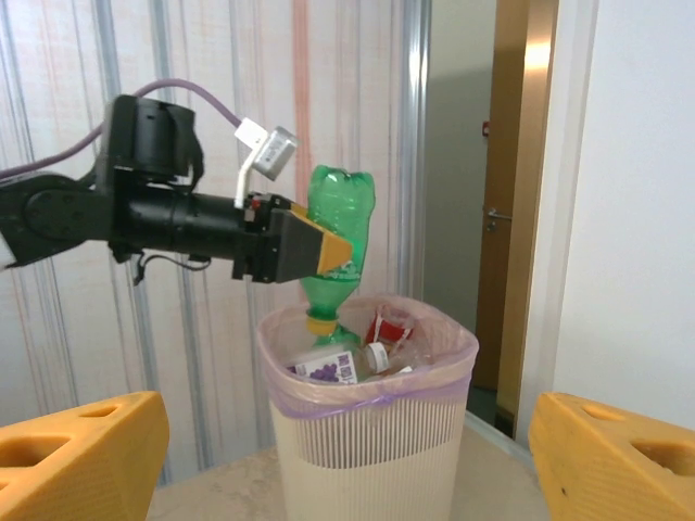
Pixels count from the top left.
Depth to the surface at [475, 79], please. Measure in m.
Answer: I'd estimate 2.37m.
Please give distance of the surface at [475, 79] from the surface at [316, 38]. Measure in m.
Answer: That's roughly 1.90m.
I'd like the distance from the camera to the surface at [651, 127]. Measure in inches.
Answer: Around 23in.
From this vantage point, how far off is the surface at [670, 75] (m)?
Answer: It's roughly 0.56m from the lens.
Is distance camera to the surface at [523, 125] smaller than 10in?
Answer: No
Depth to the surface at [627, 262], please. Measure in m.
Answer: Approximately 0.64m.
